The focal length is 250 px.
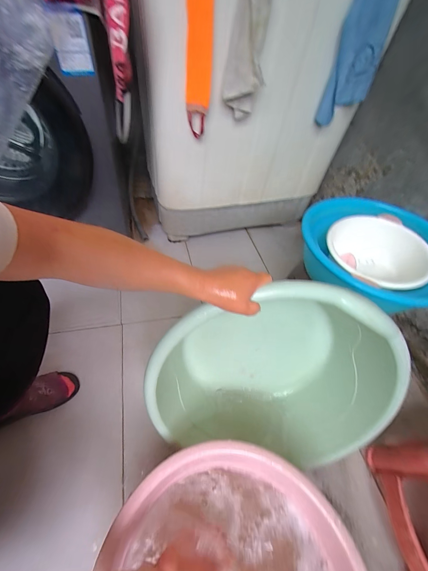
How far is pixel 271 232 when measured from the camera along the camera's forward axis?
44.74 inches

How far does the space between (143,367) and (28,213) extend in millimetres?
540

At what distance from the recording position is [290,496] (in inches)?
18.92

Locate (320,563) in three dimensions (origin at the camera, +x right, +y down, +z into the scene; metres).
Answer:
(0.177, 0.476, 0.431)

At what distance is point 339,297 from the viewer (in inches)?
15.39

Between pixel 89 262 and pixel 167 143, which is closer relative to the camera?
pixel 89 262

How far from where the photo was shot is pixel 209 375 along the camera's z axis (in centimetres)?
64.4

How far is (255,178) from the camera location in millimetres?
895

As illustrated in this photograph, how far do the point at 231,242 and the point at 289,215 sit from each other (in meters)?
0.263

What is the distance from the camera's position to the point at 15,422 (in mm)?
544

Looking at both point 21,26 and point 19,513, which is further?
point 19,513

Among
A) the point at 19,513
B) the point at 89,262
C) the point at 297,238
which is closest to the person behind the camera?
the point at 89,262

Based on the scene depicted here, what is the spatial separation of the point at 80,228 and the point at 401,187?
2.851 ft

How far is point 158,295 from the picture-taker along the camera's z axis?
81.1 centimetres

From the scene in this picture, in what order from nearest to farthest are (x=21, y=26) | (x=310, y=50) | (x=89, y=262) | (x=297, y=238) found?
(x=89, y=262) → (x=21, y=26) → (x=310, y=50) → (x=297, y=238)

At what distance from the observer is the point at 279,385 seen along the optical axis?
2.121 ft

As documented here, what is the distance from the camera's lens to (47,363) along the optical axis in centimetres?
64.6

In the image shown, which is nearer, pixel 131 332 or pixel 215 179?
pixel 131 332

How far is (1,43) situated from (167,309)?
688 millimetres

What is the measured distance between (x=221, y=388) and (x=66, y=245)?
1.753 ft

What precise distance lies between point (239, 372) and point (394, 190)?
0.701 meters

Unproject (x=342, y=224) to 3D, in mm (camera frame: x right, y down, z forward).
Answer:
(357, -170, 736)

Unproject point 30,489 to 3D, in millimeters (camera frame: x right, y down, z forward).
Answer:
(-396, 438, 491)
